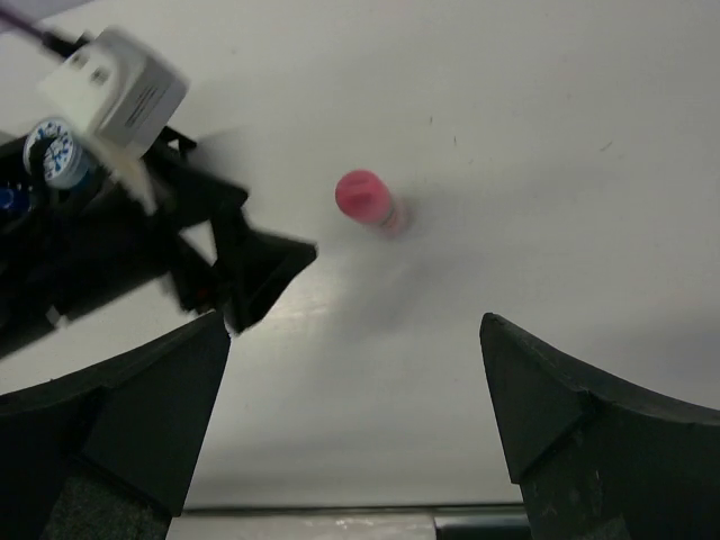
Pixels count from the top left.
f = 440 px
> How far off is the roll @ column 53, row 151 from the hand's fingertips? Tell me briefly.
About 406 millimetres straight-line.
